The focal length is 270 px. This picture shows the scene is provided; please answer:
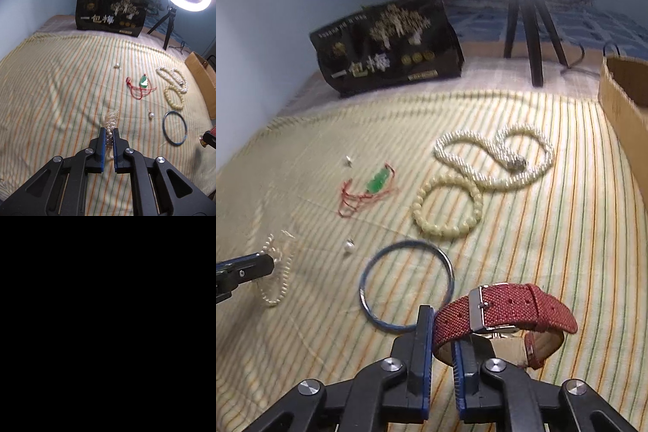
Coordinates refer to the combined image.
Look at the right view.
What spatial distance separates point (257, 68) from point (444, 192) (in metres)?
0.569

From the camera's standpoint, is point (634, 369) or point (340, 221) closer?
point (634, 369)

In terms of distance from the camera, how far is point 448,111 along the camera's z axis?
309 mm

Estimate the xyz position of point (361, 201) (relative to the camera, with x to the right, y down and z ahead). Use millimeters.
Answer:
(-68, -15, 250)

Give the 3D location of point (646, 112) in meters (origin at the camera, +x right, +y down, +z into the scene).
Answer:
(0.264, -0.140, 0.232)

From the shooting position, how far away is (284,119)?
45.6 cm

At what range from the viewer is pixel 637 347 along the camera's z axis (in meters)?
0.113

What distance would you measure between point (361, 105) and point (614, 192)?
362 mm

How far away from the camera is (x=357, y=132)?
13.17 inches

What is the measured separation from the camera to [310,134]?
37.5cm

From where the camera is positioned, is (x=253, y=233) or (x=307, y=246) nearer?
(x=307, y=246)

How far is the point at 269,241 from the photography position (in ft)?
0.835

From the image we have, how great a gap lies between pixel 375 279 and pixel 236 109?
1.735ft

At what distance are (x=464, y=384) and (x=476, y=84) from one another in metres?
0.375

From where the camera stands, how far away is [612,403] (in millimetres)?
98

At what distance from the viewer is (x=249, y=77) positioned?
429mm

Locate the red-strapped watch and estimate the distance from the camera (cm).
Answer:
(506, 314), 8.9 cm

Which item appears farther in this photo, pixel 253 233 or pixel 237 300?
pixel 253 233
